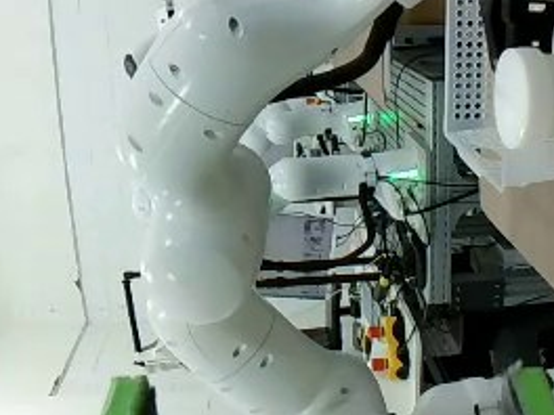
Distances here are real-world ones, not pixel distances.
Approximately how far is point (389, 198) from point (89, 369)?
8.645 feet

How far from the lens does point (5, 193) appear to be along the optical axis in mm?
4114

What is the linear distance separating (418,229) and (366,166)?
215 mm

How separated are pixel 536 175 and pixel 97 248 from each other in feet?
12.685

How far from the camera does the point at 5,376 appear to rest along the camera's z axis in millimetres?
3945

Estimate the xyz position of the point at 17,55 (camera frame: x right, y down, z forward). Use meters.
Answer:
(-1.397, -0.813, 3.885)

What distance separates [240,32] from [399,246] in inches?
66.72

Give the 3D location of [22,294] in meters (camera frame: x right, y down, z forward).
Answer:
(-1.510, 0.516, 4.324)

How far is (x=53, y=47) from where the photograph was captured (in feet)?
12.815

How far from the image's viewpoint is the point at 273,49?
23.17 inches

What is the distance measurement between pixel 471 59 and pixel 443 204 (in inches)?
41.32

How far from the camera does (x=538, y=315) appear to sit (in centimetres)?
231.2

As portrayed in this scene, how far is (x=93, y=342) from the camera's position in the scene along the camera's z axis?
4268 mm

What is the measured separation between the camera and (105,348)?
13.819 ft

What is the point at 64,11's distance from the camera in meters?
3.856

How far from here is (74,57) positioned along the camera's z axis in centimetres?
395.0

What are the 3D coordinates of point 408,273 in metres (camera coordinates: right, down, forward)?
(0.368, 0.187, 2.115)
